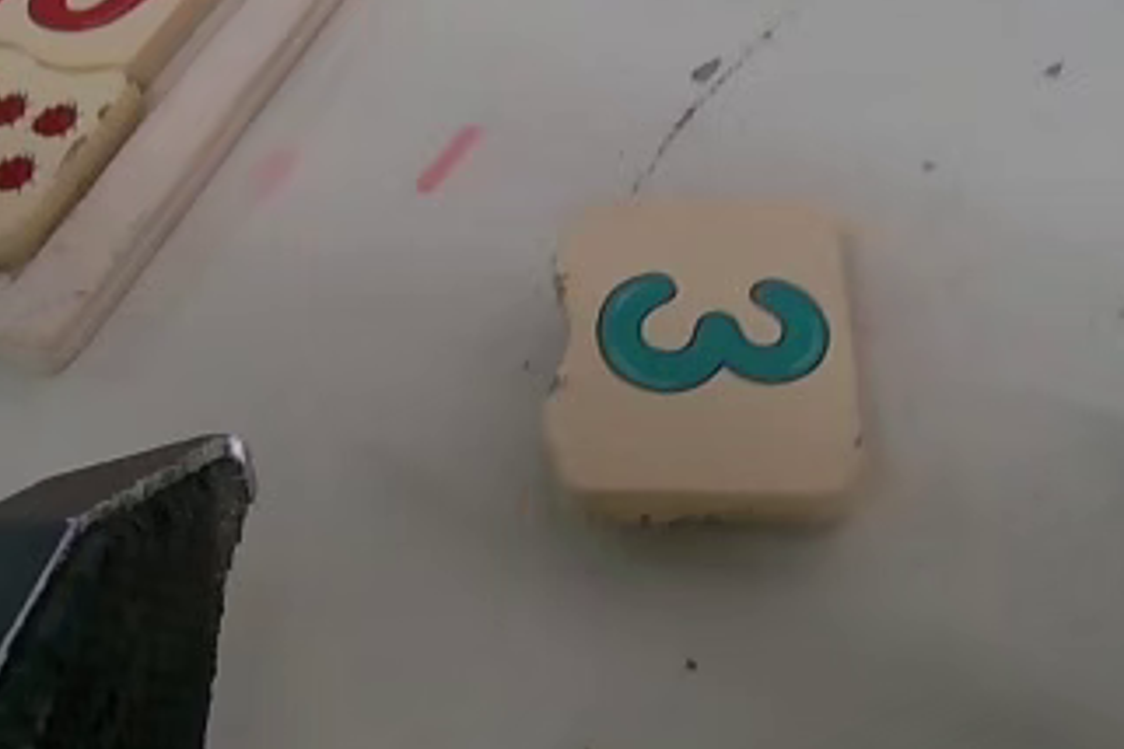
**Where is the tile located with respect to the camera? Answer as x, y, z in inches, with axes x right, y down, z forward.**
(0.4, 0.0, 4.8)

